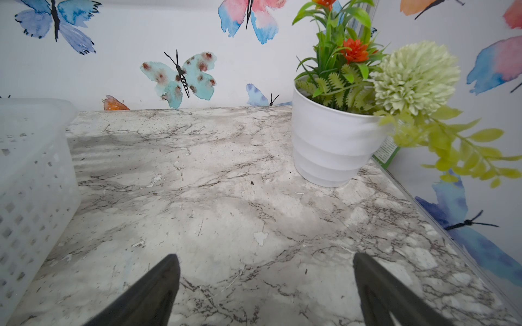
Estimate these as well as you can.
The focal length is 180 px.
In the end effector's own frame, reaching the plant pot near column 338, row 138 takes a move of 7.9 cm to the right, 2.2 cm up and 12.2 cm forward.
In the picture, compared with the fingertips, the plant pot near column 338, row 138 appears higher.
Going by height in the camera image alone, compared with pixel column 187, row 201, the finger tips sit lower.
